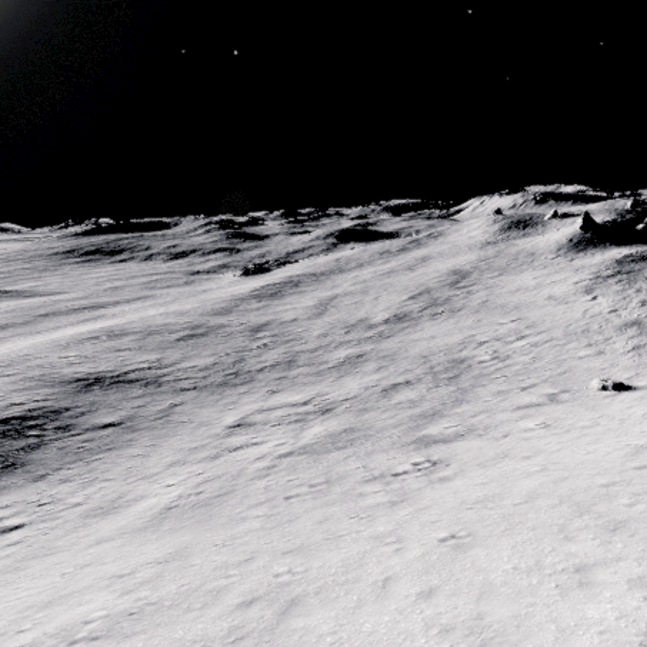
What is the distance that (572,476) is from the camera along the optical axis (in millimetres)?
15113

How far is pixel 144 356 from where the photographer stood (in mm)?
43714

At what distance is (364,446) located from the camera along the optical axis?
21.8m

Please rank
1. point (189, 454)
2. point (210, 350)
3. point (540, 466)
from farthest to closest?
point (210, 350) → point (189, 454) → point (540, 466)

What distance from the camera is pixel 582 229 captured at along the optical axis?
2782 inches

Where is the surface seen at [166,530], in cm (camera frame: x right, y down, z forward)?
(-541, 708, 1655)

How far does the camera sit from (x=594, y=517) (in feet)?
40.3

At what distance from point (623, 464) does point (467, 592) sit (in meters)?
8.66

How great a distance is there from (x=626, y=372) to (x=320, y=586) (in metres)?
22.2

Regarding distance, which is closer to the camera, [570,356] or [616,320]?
[570,356]

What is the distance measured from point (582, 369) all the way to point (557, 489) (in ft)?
51.4

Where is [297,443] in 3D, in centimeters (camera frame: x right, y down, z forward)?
(-128, 602, 2386)

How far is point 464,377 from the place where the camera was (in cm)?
3072

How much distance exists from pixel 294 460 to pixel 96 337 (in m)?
40.2

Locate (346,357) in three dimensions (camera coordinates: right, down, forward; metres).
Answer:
(1.96, 2.80, 38.97)

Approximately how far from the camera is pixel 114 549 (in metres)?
15.9

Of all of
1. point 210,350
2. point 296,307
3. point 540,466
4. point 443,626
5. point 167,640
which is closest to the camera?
point 443,626

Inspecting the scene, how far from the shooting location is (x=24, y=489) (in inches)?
872

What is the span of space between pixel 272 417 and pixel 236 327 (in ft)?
90.2

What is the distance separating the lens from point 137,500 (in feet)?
65.4

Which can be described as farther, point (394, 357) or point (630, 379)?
point (394, 357)

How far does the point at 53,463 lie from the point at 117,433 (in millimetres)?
3798

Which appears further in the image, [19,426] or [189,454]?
[19,426]
